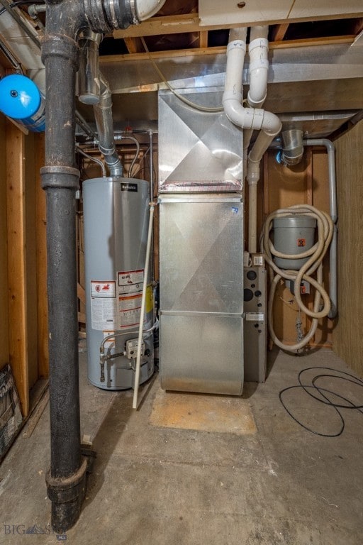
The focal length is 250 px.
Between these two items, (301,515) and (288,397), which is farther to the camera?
(288,397)

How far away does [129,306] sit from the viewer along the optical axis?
194 cm

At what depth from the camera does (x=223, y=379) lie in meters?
1.84

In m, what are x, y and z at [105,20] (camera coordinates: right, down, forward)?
(-0.32, -1.06, 1.06)

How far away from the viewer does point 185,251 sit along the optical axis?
180cm

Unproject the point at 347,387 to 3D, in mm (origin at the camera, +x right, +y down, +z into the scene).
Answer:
(1342, 934, 2049)

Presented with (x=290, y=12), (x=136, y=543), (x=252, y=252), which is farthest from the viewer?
(x=252, y=252)

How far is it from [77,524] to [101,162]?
2583mm

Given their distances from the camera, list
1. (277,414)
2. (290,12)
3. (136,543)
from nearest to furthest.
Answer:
(136,543), (290,12), (277,414)

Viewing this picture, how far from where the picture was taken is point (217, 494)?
47.1 inches

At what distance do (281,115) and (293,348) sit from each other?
2103mm

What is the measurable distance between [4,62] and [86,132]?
711mm

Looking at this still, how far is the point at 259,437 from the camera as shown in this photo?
1.54 m

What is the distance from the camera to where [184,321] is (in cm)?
184

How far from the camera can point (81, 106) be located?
79.0 inches

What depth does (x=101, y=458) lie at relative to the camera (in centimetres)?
139

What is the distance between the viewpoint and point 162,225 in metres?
1.81

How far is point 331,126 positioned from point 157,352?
264 cm

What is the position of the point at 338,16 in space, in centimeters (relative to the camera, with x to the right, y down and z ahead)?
(85, -139, 137)

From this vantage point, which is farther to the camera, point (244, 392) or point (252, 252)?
point (252, 252)

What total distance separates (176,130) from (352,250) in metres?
1.87

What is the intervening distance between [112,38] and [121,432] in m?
2.53

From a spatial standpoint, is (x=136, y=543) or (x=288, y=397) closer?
(x=136, y=543)
